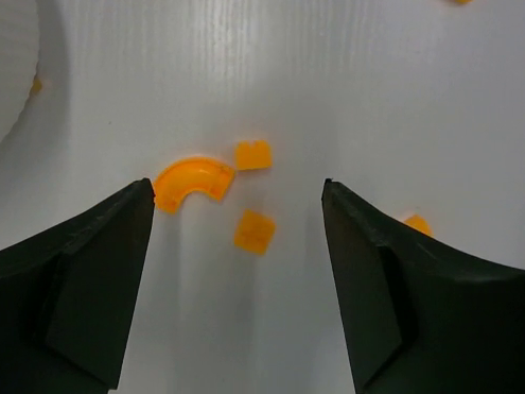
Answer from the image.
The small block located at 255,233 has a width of 1.7 cm.
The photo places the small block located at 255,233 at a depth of 19.6 cm.
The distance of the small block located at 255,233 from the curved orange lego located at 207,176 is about 3.5 cm.
